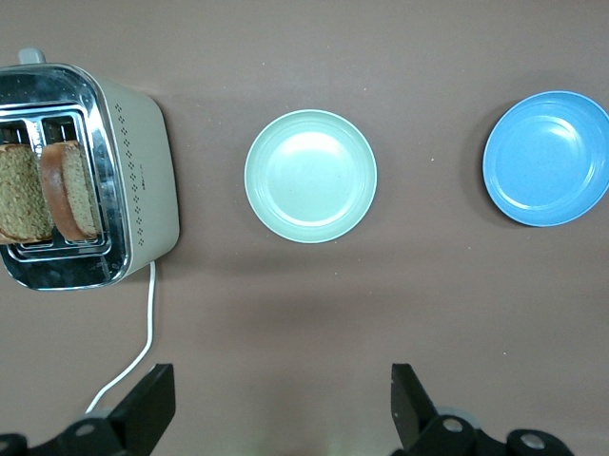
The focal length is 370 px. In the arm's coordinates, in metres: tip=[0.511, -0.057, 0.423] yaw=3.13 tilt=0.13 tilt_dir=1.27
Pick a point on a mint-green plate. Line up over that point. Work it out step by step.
Mint-green plate: at (309, 163)
Where the gripper would land: (310, 215)
Offset right in the picture: about 0.000 m
Offset up in the picture: about 0.080 m
Picture right, in the arm's axes = (cos(yaw), sin(yaw)) = (cos(3.13), sin(3.13)) = (-1.000, 0.012)
Picture up, in the arm's axes = (-sin(yaw), cos(yaw)) = (-0.012, -1.000)
Move = offset right * picture right + offset up * picture up = 0.000 * (-1.000, 0.012) + 0.080 * (-0.012, -1.000) = (-0.001, -0.080) m
New position = tip + move = (0.511, -0.057) + (-0.001, -0.080) = (0.510, -0.137) m
Distance to move = sqrt((-0.001)^2 + (-0.080)^2) = 0.080 m
Already lined up (within 0.02 m)? 0.080 >= 0.02, so no
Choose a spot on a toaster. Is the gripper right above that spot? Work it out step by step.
Toaster: at (51, 102)
Where the gripper would land: (310, 215)
Offset right in the picture: about -0.266 m
Offset up in the picture: about 0.156 m
Picture right, in the arm's axes = (cos(yaw), sin(yaw)) = (cos(3.13), sin(3.13)) = (-1.000, 0.012)
Picture up, in the arm's axes = (-sin(yaw), cos(yaw)) = (-0.012, -1.000)
Move = offset right * picture right + offset up * picture up = -0.266 * (-1.000, 0.012) + 0.156 * (-0.012, -1.000) = (0.264, -0.159) m
New position = tip + move = (0.511, -0.057) + (0.264, -0.159) = (0.775, -0.216) m
Distance to move = sqrt(0.264^2 + (-0.159)^2) = 0.308 m
Lined up (within 0.02 m)? 0.308 >= 0.02, so no
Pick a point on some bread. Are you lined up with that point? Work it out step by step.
Bread: at (24, 213)
Where the gripper would land: (310, 215)
Offset right in the picture: about -0.308 m
Offset up in the picture: about 0.039 m
Picture right, in the arm's axes = (cos(yaw), sin(yaw)) = (cos(3.13), sin(3.13)) = (-1.000, 0.012)
Picture up, in the arm's axes = (-sin(yaw), cos(yaw)) = (-0.012, -1.000)
Move = offset right * picture right + offset up * picture up = -0.308 * (-1.000, 0.012) + 0.039 * (-0.012, -1.000) = (0.308, -0.043) m
New position = tip + move = (0.511, -0.057) + (0.308, -0.043) = (0.819, -0.100) m
Distance to move = sqrt(0.308^2 + (-0.043)^2) = 0.311 m
Lined up (within 0.02 m)? 0.311 >= 0.02, so no
